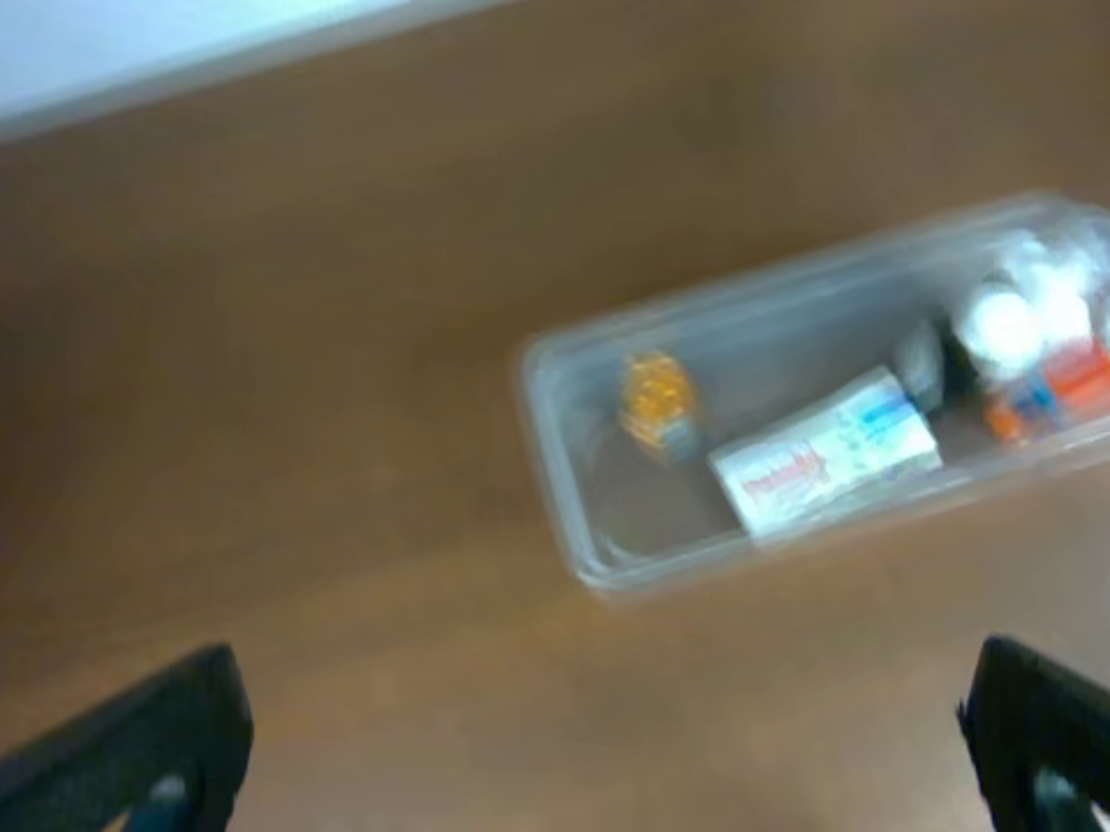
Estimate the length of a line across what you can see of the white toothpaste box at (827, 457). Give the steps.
Actual size ≈ 12.5 cm
Endpoints: (733, 505), (919, 412)
Apparent size = √((919 - 733)² + (505 - 412)²) = 208 px
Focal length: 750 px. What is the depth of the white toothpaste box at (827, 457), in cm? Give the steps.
Distance = focal length · actual size / apparent size = 750 · 12.5 / 208 = 45.1 cm
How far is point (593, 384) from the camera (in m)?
0.421
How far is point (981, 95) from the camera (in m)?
0.562
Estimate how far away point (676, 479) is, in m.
0.478
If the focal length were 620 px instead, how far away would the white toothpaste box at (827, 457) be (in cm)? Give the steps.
Distance = focal length · actual size / apparent size = 620 · 12.5 / 208 = 37.3 cm
